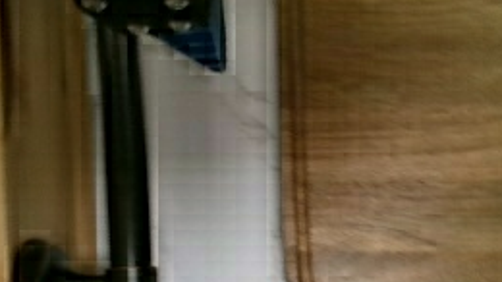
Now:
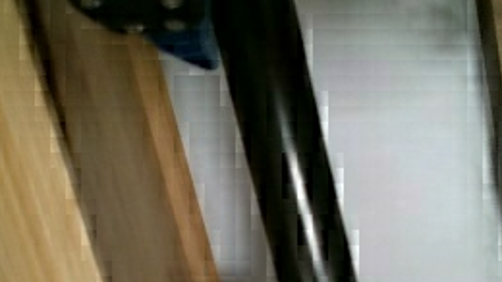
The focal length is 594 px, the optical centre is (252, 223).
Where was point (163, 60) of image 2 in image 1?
[93, 124]
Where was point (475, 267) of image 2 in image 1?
out of view
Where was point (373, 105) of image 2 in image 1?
[215, 175]
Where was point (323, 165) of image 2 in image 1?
[142, 172]
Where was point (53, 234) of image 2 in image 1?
out of view
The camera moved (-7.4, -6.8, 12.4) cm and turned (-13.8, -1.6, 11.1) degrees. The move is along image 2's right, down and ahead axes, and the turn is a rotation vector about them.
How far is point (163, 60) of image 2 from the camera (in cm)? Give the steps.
Same point in image 1: (93, 124)
Lens distortion: small
With the camera's turn undone = (93, 124) rotated by (13.8, 1.6, -11.1) degrees = (69, 4)
Disparity in x = 69 - 163 = -94 px
Pixels from centre = 69 - 252 = -183 px
Depth = (focal length × move right - pixels from centre × move ahead) / disparity = (594 × (-7.4) - (-183) × 12.4) / (-94) = (-4395.6 - (-2269.2)) / (-94) = -2126.4 / (-94) = 22.6 cm
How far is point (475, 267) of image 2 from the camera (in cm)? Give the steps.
Same point in image 1: out of view, so can't triangulate
Depth ≈ 24.2 cm
